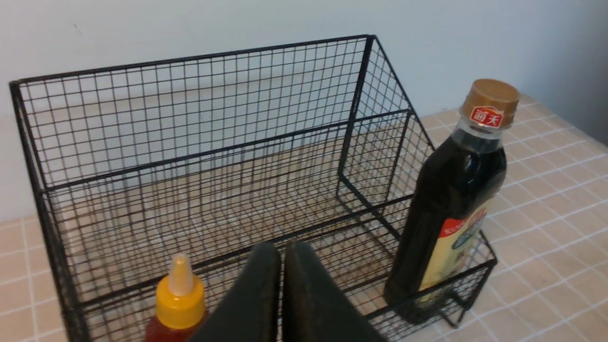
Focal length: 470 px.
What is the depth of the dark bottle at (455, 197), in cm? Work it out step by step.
Actual span ≈ 6.8 cm
Edge pixels: (417, 179), (486, 212)
Span in the image = √((486 - 417)² + (212 - 179)²) = 76 px
Depth = focal length · actual span / span in the image = 470 · 6.8 / 76 = 42.1 cm
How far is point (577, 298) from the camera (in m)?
0.587
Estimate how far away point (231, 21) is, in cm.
55.1
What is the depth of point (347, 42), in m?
0.641
